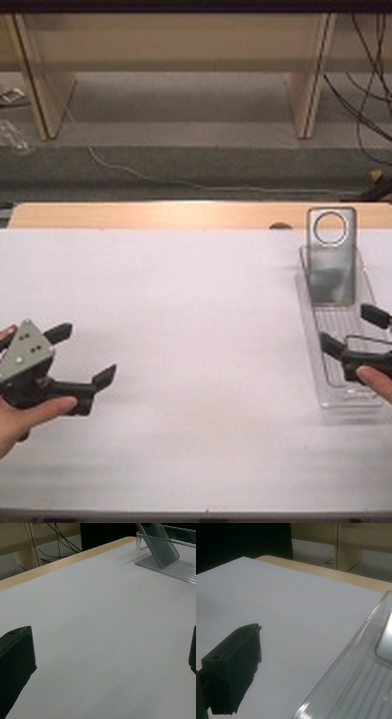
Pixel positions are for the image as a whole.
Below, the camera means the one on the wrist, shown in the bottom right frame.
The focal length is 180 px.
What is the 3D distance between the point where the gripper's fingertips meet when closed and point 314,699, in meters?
0.136

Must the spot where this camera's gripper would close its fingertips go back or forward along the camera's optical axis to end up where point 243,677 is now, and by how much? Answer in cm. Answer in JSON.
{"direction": "back", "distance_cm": 3.2}

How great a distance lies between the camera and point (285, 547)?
1.486 m

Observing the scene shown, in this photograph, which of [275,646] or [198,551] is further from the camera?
[198,551]

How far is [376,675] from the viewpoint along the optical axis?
0.732 ft

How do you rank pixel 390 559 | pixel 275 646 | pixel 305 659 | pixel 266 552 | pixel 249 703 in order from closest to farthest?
pixel 249 703
pixel 305 659
pixel 275 646
pixel 266 552
pixel 390 559

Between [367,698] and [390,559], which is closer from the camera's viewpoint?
[367,698]

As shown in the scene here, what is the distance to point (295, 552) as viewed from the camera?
264.4 centimetres

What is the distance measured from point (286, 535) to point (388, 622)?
4.536 ft

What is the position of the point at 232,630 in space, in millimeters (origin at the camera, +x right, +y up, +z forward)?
(-112, -17, 339)

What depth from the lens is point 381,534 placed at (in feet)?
4.670

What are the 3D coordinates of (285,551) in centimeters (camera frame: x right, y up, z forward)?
(-6.9, 58.8, 150.9)

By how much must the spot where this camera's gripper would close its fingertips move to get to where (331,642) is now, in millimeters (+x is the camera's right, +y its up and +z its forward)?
(40, -28, 173)

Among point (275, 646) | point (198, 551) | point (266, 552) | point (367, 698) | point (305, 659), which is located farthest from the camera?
point (266, 552)

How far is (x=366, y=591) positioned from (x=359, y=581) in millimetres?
89

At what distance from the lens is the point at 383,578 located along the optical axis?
177.6cm

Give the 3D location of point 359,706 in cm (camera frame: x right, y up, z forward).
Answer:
(7.5, -9.8, 19.6)

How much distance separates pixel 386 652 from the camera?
232 mm

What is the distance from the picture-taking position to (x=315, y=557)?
2396mm

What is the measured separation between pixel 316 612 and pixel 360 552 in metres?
2.049

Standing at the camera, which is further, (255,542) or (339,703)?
(255,542)

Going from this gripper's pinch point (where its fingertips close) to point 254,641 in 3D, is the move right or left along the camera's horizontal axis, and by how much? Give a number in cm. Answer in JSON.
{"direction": "left", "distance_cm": 3.9}

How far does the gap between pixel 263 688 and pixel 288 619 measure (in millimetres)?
146

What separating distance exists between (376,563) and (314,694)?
7.388ft

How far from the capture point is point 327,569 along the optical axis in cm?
55.1

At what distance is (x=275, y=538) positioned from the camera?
1.462 meters

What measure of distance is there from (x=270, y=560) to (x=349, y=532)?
1.243 metres
